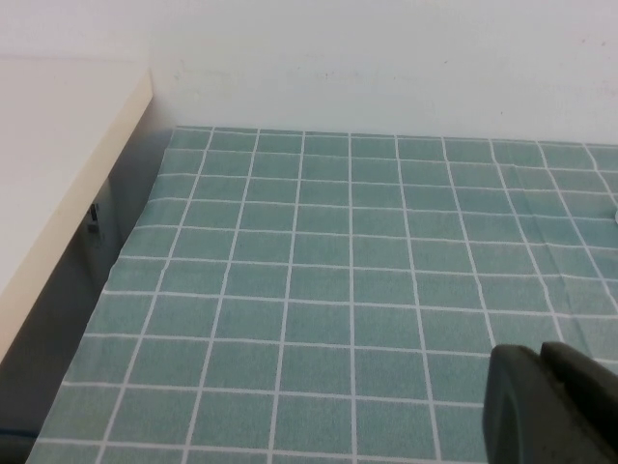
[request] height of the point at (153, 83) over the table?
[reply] 4.4cm
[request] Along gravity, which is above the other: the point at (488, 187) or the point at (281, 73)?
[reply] The point at (281, 73)
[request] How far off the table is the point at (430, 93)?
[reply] 4.7cm
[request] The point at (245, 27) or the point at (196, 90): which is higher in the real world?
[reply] The point at (245, 27)
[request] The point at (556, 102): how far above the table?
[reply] 4.2cm
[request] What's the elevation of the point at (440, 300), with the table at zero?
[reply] 0.0cm
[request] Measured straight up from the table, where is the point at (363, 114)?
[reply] 2.1cm
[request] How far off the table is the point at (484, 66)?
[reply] 7.6cm
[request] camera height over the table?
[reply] 30.0cm
